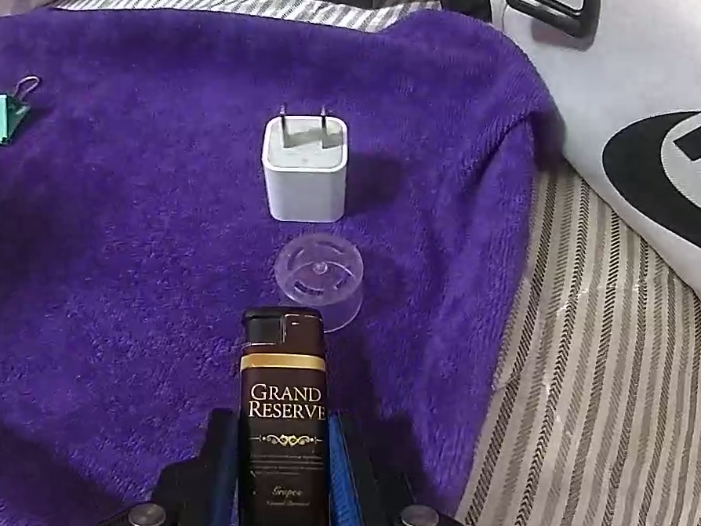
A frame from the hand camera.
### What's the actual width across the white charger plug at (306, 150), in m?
Around 0.027 metres across.

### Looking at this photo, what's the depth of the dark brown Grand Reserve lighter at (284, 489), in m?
Its depth is about 0.110 metres.

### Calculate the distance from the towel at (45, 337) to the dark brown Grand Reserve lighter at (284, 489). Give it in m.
Around 0.108 metres.

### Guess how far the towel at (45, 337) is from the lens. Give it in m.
Estimated at 0.162 metres.

